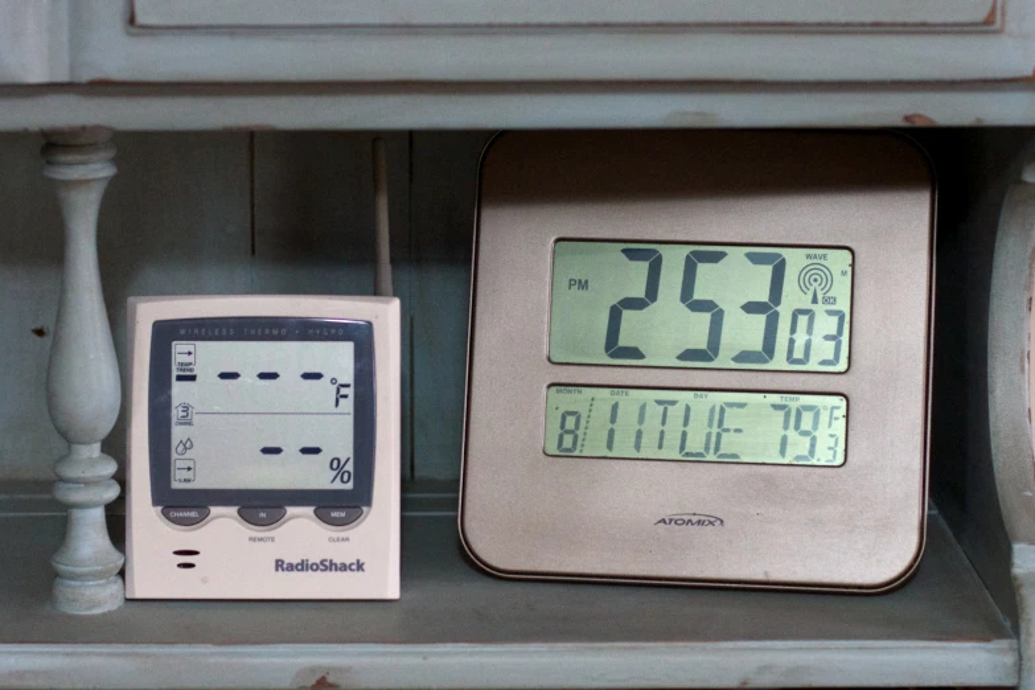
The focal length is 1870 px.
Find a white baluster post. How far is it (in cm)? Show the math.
Pixel: (82, 377)
Edges: (78, 131), (86, 611)
Apparent size = sqrt((86 - 78)**2 + (611 - 131)**2) = 480 px
True size ~ 17.0 cm
Depth = focal length * true size / apparent size = 1870 * 17.0 / 480 = 66.2 cm
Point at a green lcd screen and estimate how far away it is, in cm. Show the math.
Pixel: (701, 307)
Edges: (553, 302), (849, 309)
Apparent size = sqrt((849 - 553)**2 + (309 - 302)**2) = 296 px
True size ~ 11.2 cm
Depth = focal length * true size / apparent size = 1870 * 11.2 / 296 = 70.8 cm
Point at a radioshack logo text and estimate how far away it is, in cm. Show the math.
Pixel: (317, 566)
Edges: (274, 565), (364, 566)
Apparent size = sqrt((364 - 274)**2 + (566 - 565)**2) = 90 px
True size ~ 3.3 cm
Depth = focal length * true size / apparent size = 1870 * 3.3 / 90 = 68.6 cm
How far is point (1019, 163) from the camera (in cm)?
65.4
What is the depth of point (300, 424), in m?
0.688
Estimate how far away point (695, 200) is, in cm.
70.6
